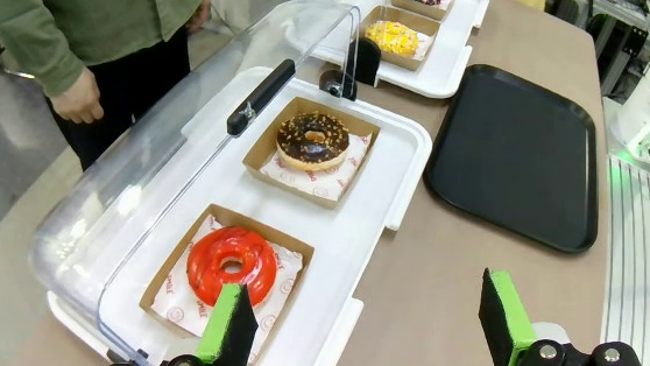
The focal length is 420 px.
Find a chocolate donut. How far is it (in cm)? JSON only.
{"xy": [312, 139], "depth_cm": 54.1}
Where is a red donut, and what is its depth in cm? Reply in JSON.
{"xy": [234, 244], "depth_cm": 41.5}
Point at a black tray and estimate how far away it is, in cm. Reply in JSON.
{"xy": [511, 162], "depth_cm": 58.9}
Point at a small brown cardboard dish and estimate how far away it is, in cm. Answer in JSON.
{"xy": [262, 150], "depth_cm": 52.3}
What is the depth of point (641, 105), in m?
0.773
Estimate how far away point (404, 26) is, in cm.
76.7
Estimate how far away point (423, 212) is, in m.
0.518
